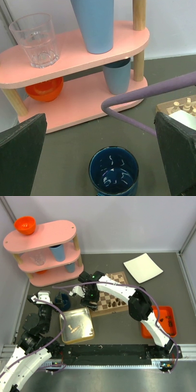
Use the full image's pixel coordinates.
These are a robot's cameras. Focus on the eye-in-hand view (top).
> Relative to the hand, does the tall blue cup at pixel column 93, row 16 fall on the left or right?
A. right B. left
B. left
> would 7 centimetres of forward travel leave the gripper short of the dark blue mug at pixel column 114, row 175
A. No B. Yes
A. No
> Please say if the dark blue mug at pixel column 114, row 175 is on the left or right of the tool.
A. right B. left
A. right
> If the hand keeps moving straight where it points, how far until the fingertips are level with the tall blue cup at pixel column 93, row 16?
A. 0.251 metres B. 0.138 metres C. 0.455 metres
A. 0.251 metres
